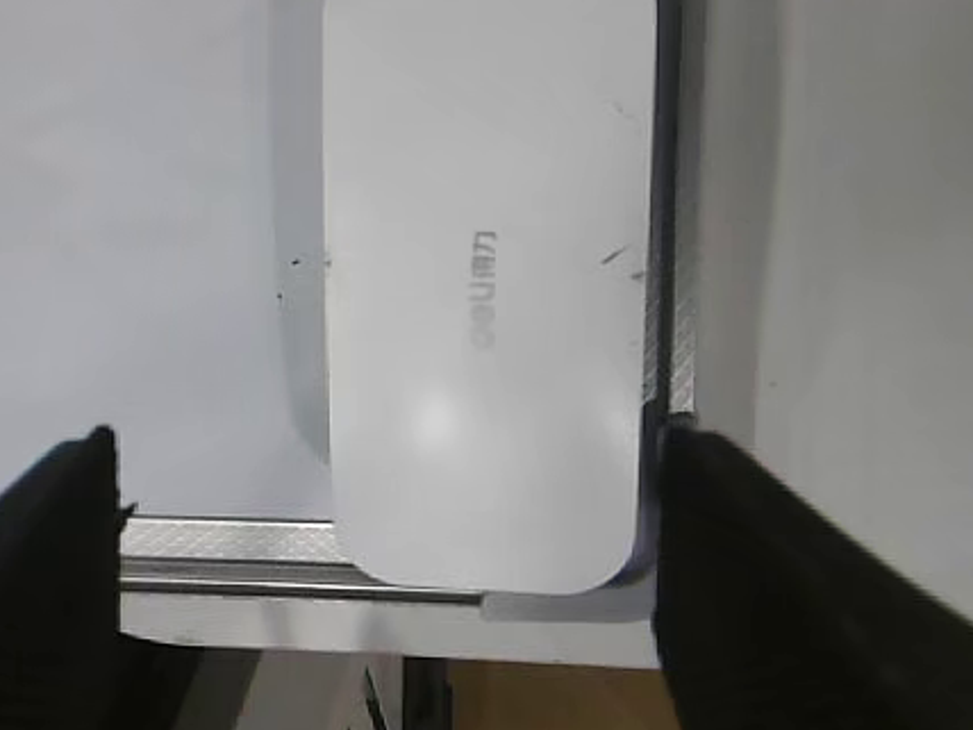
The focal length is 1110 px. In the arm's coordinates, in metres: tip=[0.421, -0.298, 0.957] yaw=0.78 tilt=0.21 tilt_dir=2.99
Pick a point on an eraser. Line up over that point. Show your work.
Eraser: pixel (489, 260)
Spot straight below the gripper: (434, 279)
Offset right in the image ≈ 0.010 m
Offset up in the image ≈ 0.004 m
Image right, in the arm's axes = (cos(yaw), sin(yaw)) = (cos(0.78), sin(0.78)) = (0.711, 0.703)
Image up, in the arm's axes = (-sin(yaw), cos(yaw)) = (-0.703, 0.711)
Move = offset right × image right + offset up × image up = 0.010 × (0.711, 0.703) + 0.004 × (-0.703, 0.711) = (0.004, 0.010) m
New position = tip + move = (0.421, -0.298) + (0.004, 0.010) = (0.425, -0.288) m
Length of the move = √(0.004² + 0.010²) = 0.011 m
Lined up to begin with (within 0.02 m)? 0.011 < 0.02, so yes
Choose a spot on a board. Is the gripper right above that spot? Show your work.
Board: pixel (1, 112)
Spot straight below the gripper: (434, 279)
Offset right in the image ≈ -0.099 m
Offset up in the image ≈ 0.026 m
Image right, in the arm's axes = (cos(yaw), sin(yaw)) = (cos(0.78), sin(0.78)) = (0.711, 0.703)
Image up, in the arm's axes = (-sin(yaw), cos(yaw)) = (-0.703, 0.711)
Move = offset right × image right + offset up × image up = -0.099 × (0.711, 0.703) + 0.026 × (-0.703, 0.711) = (-0.089, -0.051) m
New position = tip + move = (0.421, -0.298) + (-0.089, -0.051) = (0.332, -0.349) m
Length of the move = √((-0.089)² + (-0.051)²) = 0.103 m
Lined up (within 0.02 m)? 0.103 ≥ 0.02, so no
